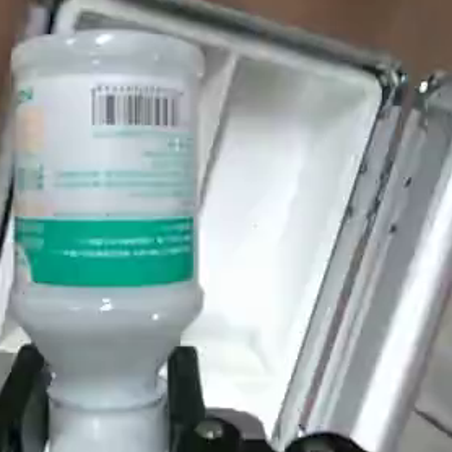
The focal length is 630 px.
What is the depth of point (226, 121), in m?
0.293
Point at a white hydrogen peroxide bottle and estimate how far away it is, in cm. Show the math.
Position in the image: (106, 295)
Endpoints: (17, 256), (194, 256)
Apparent size = 194 - 17 = 177 px
Actual size ≈ 3.9 cm
Depth = focal length · actual size / apparent size = 630 · 3.9 / 177 = 13.9 cm
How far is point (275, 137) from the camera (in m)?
0.301
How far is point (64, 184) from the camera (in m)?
0.133
